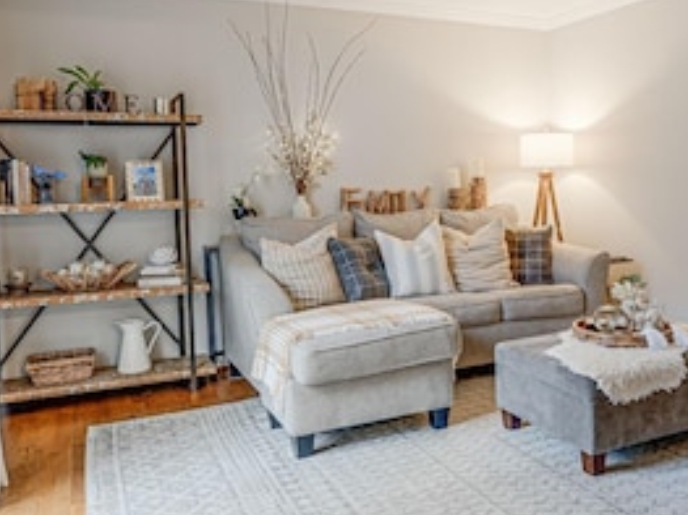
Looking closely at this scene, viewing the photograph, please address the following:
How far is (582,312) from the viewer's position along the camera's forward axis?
4.30 meters

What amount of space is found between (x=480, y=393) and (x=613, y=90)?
242 centimetres

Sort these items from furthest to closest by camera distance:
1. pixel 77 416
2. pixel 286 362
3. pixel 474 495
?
pixel 77 416
pixel 286 362
pixel 474 495

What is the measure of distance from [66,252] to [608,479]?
10.7ft

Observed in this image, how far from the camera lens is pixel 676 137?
14.2 feet

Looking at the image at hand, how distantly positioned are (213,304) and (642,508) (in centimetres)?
293

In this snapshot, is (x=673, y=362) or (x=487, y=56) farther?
(x=487, y=56)

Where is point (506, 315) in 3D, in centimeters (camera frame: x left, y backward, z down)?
(-97, -416, 33)

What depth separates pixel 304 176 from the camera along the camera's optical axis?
15.8ft

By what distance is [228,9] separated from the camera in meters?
4.65

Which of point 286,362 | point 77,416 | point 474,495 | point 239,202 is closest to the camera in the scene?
point 474,495

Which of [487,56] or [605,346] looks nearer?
[605,346]

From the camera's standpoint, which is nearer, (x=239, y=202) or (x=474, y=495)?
(x=474, y=495)

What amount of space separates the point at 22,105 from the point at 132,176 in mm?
652

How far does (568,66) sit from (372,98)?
1.57 meters

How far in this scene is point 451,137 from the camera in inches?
208

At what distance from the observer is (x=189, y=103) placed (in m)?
4.65

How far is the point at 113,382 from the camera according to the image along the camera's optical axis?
4.25 meters

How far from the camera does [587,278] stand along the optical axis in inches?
172

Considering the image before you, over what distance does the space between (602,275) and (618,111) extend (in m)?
1.25

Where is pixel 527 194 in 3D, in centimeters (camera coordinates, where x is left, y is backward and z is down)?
(-150, -564, -51)

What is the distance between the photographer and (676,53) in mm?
4262

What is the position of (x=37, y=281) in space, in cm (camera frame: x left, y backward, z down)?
(167, -437, 11)
